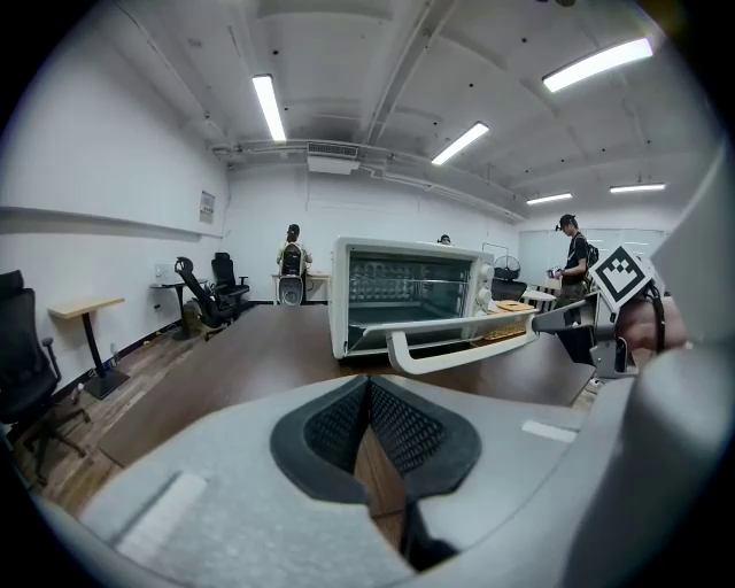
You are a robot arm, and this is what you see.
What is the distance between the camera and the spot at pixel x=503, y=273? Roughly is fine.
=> 1.7 metres.
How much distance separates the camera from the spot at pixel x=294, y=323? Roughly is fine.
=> 0.6 metres.
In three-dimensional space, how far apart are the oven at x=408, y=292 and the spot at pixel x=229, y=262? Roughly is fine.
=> 3.9 metres.
